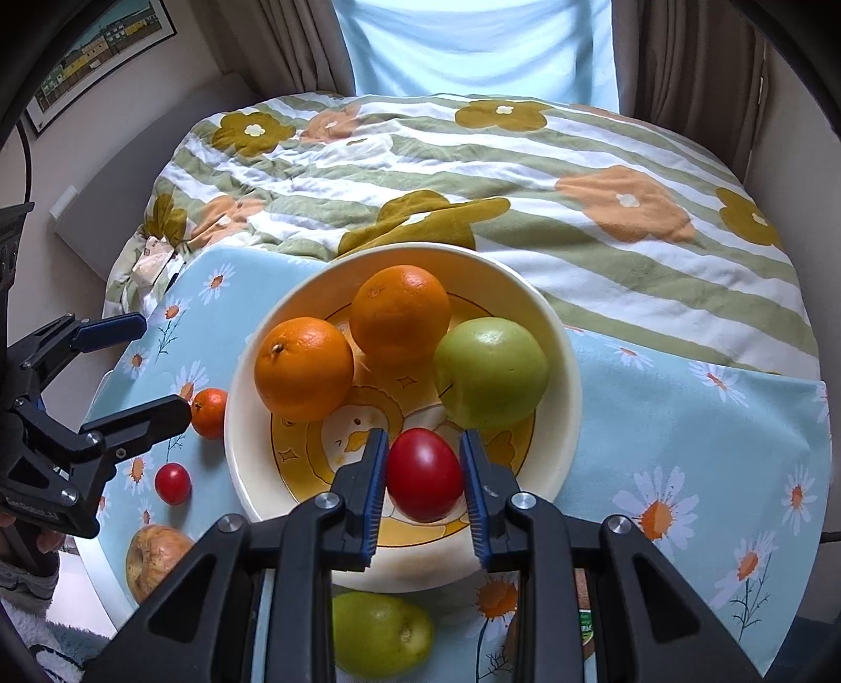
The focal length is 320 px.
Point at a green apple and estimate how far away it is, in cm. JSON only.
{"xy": [492, 373], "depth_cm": 13.3}
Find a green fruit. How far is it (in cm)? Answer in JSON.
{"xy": [381, 633], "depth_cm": 9.6}
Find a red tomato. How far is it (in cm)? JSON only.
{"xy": [424, 476], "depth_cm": 9.6}
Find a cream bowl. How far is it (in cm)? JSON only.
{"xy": [571, 368], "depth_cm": 14.4}
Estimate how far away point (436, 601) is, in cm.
13.5
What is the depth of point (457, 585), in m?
0.138
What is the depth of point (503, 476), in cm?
8.7
